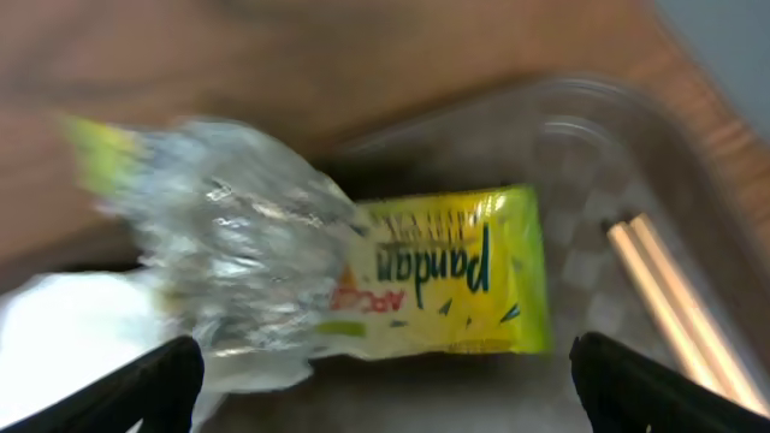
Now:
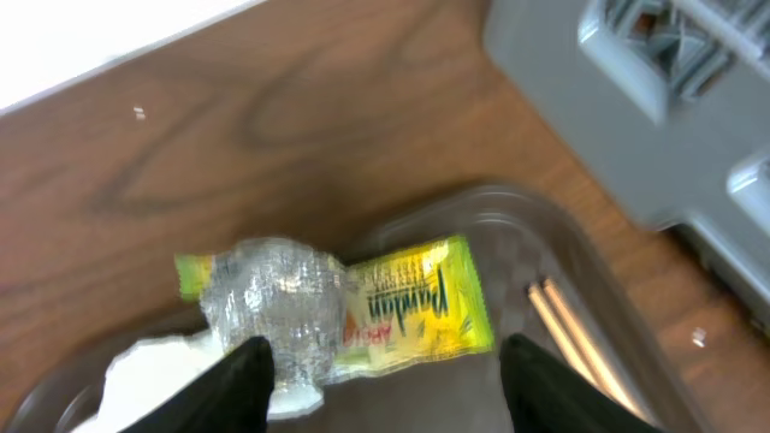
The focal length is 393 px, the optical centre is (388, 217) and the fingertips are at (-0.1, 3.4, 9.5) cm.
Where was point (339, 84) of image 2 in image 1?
out of view
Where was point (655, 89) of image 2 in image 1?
out of view
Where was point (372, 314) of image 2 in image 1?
[380, 271]
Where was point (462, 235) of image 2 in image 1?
[528, 184]
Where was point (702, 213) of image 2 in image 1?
out of view
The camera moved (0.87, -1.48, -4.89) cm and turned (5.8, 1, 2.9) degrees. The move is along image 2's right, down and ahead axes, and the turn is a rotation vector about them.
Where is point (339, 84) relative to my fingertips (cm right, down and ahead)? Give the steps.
Same point in image 1: out of view, so can't triangulate
Depth ~ 25.5 cm
Right of the camera = (x - centre x) * depth / focal length = (339 - 388) * 25.5 / 393 = -3.2 cm
Down from the camera = (y - centre y) * depth / focal length = (84 - 217) * 25.5 / 393 = -8.6 cm
From the fingertips = (right, down, depth) - fingertips = (-3.2, -8.6, 25.5) - (-0.1, 3.4, 9.5) = (-3.1, -12.0, 16.0) cm
Is that point where the fingertips would close? no
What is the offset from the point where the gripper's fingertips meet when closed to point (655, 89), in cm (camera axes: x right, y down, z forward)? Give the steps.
Same point in image 1: out of view, so can't triangulate
Depth ~ 17.6 cm
Right of the camera ~ 12.1 cm
Down from the camera ~ -5.8 cm
From the fingertips = (right, down, depth) - fingertips = (12.1, -5.8, 17.6) - (-0.1, 3.4, 9.5) = (12.2, -9.2, 8.1) cm
Is that point where the fingertips would close? no
